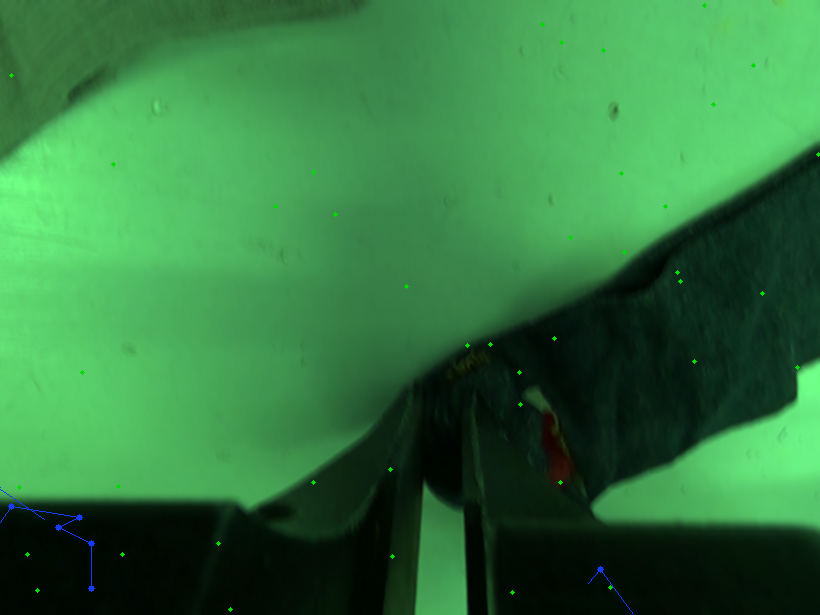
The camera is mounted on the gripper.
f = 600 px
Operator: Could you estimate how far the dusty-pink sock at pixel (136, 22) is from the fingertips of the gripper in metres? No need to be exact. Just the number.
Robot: 0.10
